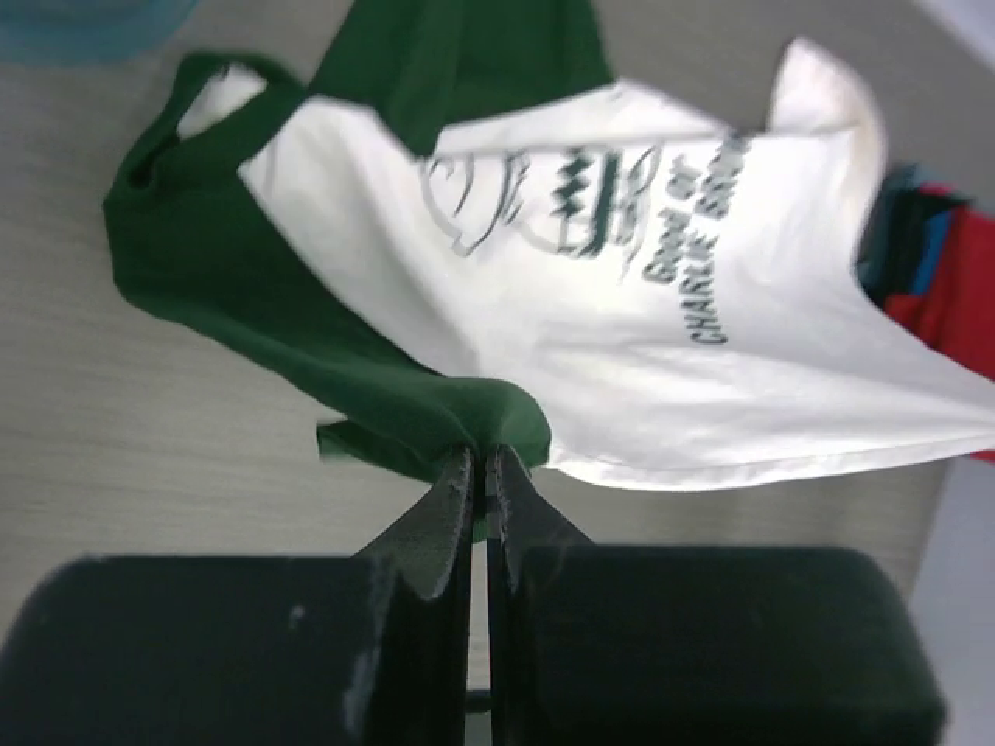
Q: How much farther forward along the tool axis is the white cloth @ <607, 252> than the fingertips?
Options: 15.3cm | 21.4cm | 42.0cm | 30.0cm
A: 30.0cm
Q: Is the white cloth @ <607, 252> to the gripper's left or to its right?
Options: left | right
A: right
